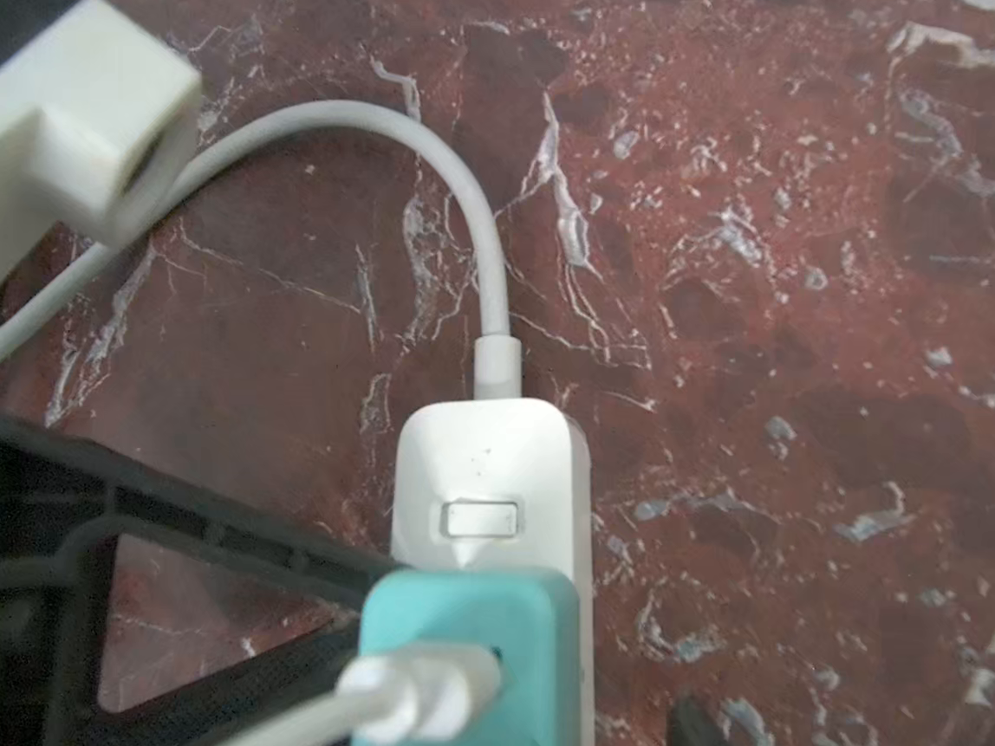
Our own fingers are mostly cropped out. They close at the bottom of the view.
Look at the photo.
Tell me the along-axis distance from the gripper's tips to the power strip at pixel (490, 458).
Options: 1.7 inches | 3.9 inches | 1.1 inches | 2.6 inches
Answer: 1.7 inches
